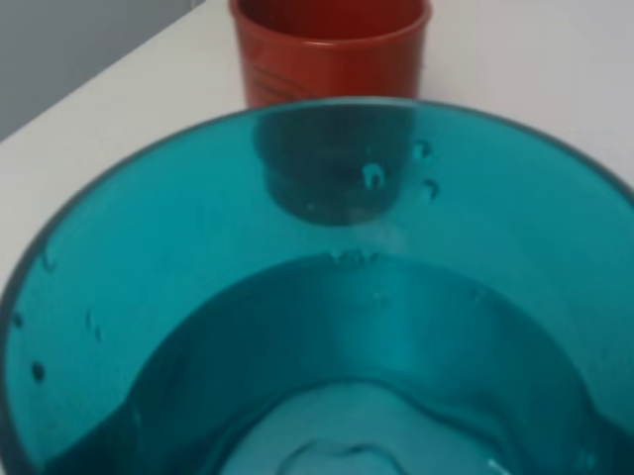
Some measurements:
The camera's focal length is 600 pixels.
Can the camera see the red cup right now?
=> yes
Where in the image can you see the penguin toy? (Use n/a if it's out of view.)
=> n/a
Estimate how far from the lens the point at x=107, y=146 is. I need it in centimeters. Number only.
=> 34.4
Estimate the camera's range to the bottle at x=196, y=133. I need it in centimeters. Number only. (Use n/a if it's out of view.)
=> n/a
